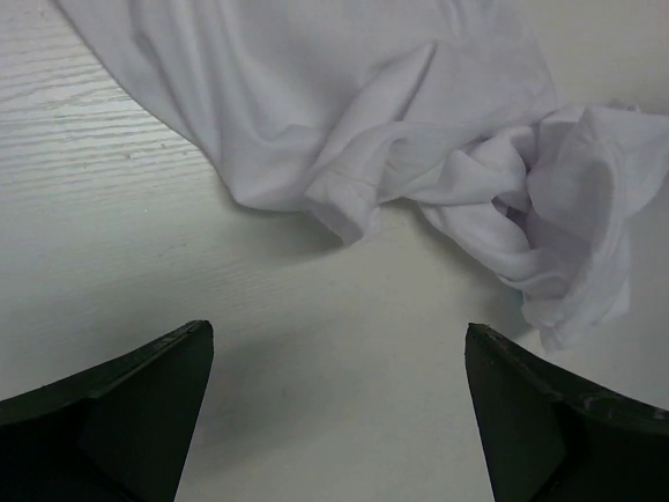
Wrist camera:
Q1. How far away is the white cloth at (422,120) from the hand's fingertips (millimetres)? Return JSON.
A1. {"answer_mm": 147}

